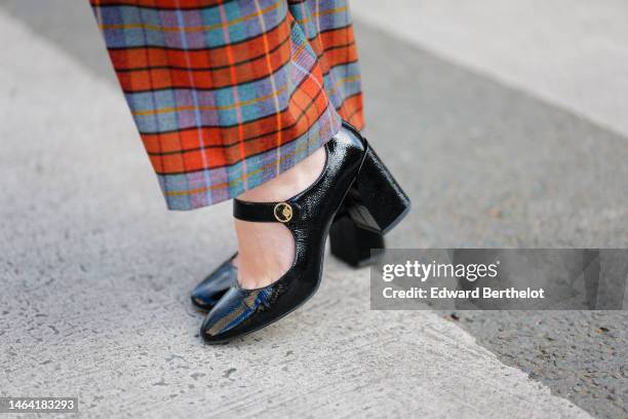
Am I right that the shiny patent leather shoe at column 310, row 233 is wider than 4 centimetres? Return a boolean. -> True
how wide the ankle strap is? Give it in cm. Digits only. -> 1.7
More than 10 centimetres wide: is that true of the block heel at column 376, row 197? Return a boolean. -> False
Estimate depth: the shiny patent leather shoe at column 310, row 233. Give it in cm. Digits only. -> 98.2
Please report the distance between the lens and the ankle strap. Give it in cm. Digits only. -> 96.5
The block heel at column 376, row 197 — how long is it? Give it in cm. Digits only. -> 8.3
